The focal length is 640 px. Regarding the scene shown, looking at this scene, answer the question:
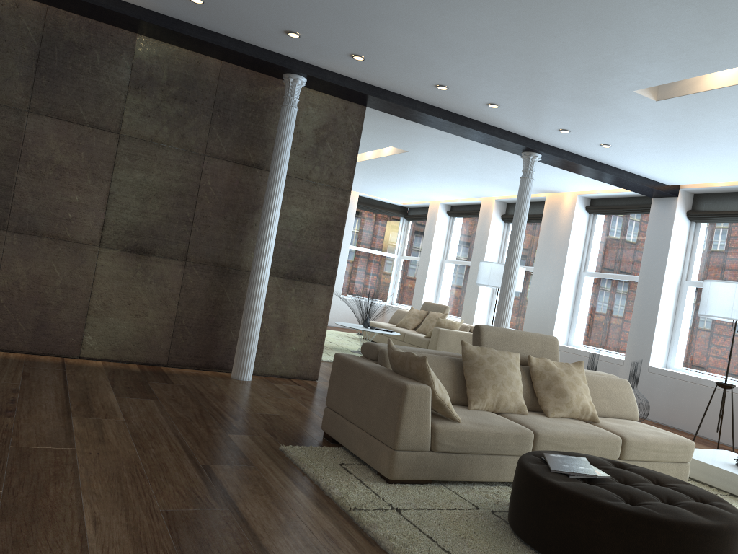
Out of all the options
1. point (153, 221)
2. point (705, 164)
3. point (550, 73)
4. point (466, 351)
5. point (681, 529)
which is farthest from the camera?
point (705, 164)

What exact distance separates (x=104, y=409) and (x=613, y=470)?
10.1 feet

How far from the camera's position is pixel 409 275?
14.6m

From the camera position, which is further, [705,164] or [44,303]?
[705,164]

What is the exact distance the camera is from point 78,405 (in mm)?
4125

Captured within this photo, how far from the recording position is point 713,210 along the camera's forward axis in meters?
8.11

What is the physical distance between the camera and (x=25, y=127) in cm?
530

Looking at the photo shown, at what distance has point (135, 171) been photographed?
18.7 feet

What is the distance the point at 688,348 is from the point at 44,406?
7411 millimetres

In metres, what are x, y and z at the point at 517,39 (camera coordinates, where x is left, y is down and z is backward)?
(-1.06, -1.69, -4.56)

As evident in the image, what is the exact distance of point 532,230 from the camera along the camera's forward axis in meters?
11.2

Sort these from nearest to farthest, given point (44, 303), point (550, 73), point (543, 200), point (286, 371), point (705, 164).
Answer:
1. point (550, 73)
2. point (44, 303)
3. point (286, 371)
4. point (705, 164)
5. point (543, 200)

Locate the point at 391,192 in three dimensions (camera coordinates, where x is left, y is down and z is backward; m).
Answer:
(-0.46, -1.73, -13.05)

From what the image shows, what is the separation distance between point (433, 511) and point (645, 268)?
641cm

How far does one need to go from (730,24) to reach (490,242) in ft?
26.1

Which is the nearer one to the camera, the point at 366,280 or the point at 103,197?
the point at 103,197

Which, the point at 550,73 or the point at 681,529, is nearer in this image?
the point at 681,529

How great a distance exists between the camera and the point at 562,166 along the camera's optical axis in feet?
25.3

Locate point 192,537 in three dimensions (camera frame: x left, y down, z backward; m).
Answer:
(0.69, 1.02, -2.50)

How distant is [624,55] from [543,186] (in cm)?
523

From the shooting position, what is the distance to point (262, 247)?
5.97 meters

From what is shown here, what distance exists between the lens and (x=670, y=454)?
4563 mm

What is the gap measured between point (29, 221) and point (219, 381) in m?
2.09
